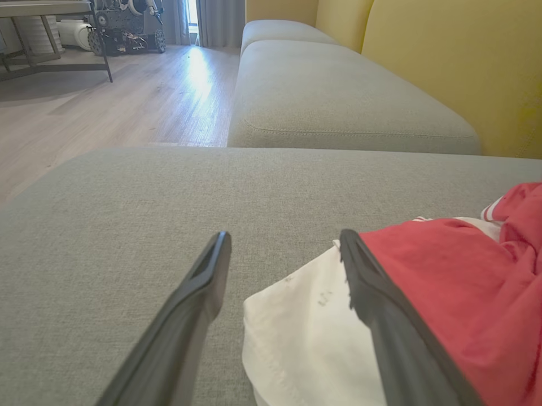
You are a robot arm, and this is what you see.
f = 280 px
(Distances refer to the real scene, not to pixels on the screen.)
Tell me the distance between pixel (333,76) and pixel (410,181). Around 576 mm
Determine whether pixel (333,76) is positioned farther from the camera than pixel (304,109). Yes
What's the camera depth reading for pixel (410,181)? Around 315 mm
